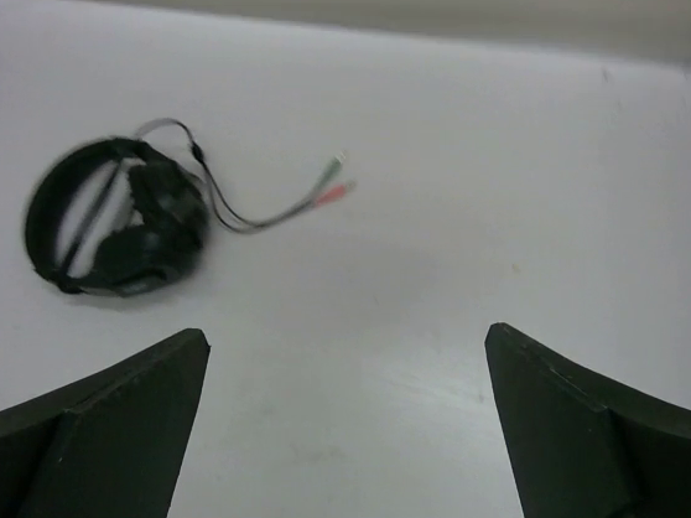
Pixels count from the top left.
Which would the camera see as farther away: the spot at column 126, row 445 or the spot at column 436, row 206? That would be the spot at column 436, row 206.
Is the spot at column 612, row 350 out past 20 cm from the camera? Yes
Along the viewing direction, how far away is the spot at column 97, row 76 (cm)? The spot at column 97, row 76 sits about 61 cm away.
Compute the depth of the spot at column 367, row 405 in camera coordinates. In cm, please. It's 40 cm away.
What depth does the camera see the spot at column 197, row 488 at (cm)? It's 39 cm away.
